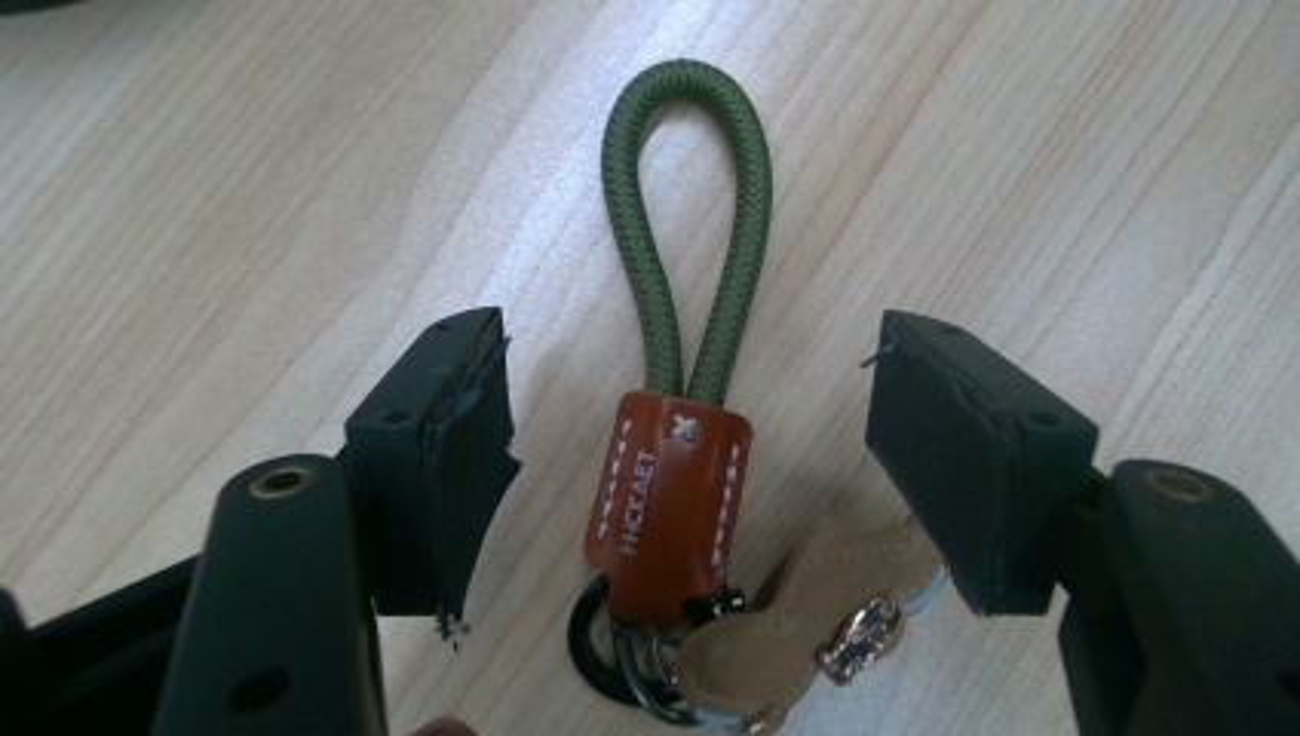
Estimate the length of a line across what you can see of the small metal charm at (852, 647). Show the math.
Actual span ≈ 1.7 cm
Opposite edges: (829, 671), (896, 604)
Span in the image = sqrt((896 - 829)^2 + (671 - 604)^2) = 95 px
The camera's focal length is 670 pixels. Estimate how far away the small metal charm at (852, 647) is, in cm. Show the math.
Depth = focal length * actual span / span in the image = 670 * 1.7 / 95 = 12.0 cm
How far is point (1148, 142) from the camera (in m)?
0.138
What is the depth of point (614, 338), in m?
0.132
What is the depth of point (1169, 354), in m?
0.136
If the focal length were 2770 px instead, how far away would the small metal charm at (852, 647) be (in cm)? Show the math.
Depth = focal length * actual span / span in the image = 2770 * 1.7 / 95 = 49.6 cm
